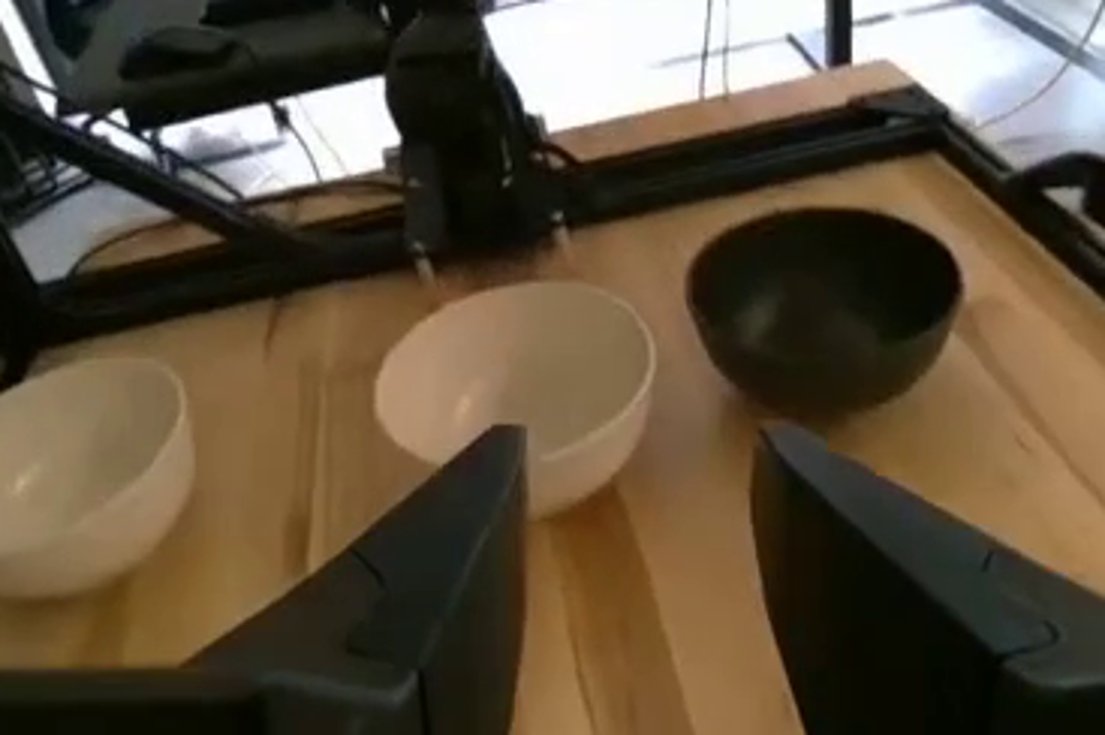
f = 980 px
> Width of the black bowl at 823,284 please.
14.9 cm.
> So how far away from us is the white bowl at 46,492 in this picture?
57.7 cm.
> Judging from the image, how far is the black bowl at 823,284 from the white bowl at 46,492?
48.5 cm.
> What is the depth value of the black bowl at 823,284?
60.9 cm.
